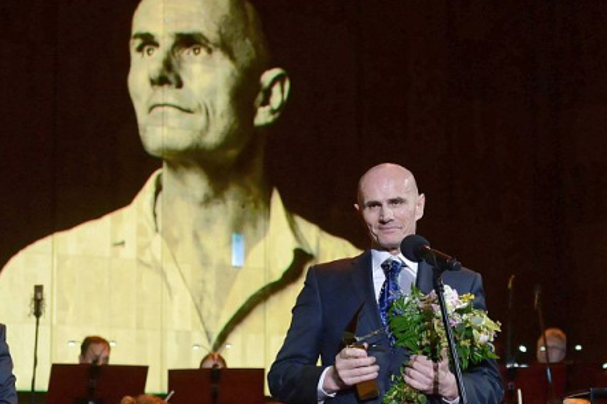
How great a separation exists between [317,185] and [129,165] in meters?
1.92

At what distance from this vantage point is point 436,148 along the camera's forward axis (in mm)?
13033

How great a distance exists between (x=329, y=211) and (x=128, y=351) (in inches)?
93.5

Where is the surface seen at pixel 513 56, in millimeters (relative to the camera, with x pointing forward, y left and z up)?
(13755, -2172, 1504)

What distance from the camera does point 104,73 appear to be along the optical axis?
10928 millimetres

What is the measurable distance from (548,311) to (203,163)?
13.8 ft

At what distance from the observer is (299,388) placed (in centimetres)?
307

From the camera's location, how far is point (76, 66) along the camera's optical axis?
10.8 meters

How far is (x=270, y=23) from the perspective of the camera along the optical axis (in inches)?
473

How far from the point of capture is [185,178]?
11355 millimetres

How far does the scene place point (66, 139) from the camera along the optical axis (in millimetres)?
10682

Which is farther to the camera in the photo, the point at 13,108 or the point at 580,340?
the point at 580,340

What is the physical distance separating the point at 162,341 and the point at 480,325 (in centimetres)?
828

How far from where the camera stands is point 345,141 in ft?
40.8

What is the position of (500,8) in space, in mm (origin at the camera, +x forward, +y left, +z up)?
(13722, -2036, 1993)

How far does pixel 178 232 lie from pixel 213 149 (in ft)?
2.60

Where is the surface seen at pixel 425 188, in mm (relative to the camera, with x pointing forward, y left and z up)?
(12944, -1191, 134)

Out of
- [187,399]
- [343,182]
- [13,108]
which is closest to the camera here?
[187,399]

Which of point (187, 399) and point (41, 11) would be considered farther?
point (41, 11)

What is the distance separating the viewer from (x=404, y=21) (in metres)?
13.0

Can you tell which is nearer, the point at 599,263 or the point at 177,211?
the point at 177,211

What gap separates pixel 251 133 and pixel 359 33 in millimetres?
1690

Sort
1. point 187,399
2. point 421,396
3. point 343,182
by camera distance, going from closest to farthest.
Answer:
point 421,396, point 187,399, point 343,182
